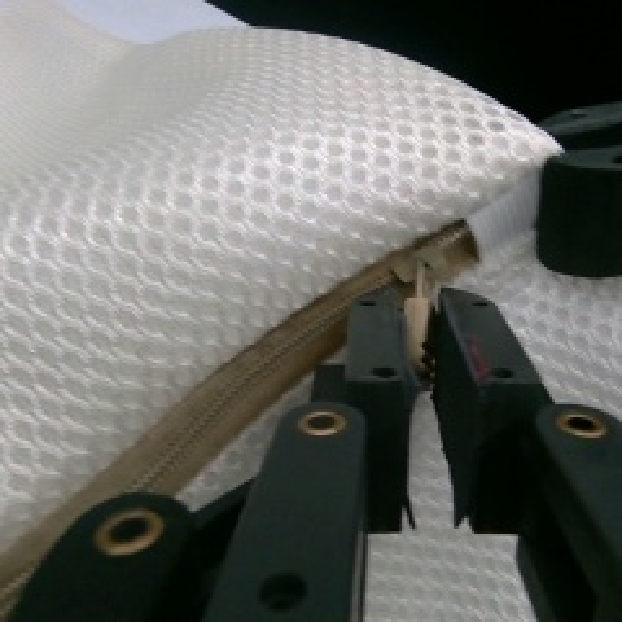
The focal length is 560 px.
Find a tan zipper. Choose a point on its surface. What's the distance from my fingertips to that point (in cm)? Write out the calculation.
Where the fingertips would meet: at (411, 348), depth ≈ 11.4 cm
Tan zipper: at (193, 434), depth ≈ 9.8 cm
Forward = object depth - fingertip depth = 9.8 - 11.4 = -1.6 cm
Right of the fingertips ≈ -3.9 cm
Down from the fingertips ≈ 1.4 cm
Distance = √(forward² + right² + down²) = √((-1.6)² + (-3.9)² + 1.4²) = 4.4 cm
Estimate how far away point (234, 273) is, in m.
0.103
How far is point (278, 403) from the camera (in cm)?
10.3
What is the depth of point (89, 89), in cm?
24.4
